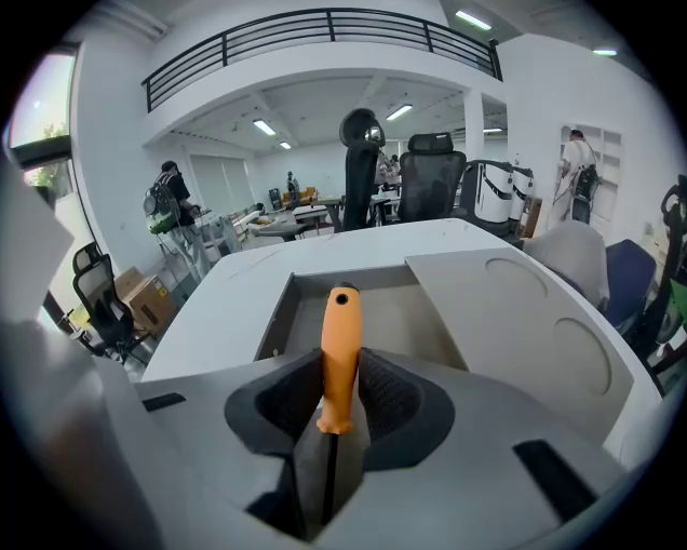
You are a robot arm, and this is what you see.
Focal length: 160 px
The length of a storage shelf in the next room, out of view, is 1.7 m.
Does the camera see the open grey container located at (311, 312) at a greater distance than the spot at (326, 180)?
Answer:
no
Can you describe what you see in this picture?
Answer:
A gripper holds an orange-handled tool over a white table with an open grey container on it, in a bright white room with office chairs, a balcony and a few people in the background.
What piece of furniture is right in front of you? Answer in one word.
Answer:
Table
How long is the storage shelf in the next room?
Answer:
The storage shelf in the next room is 1.7 m long.
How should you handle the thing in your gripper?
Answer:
Keep a firm grip on its handle and keep the shaft end away from people.
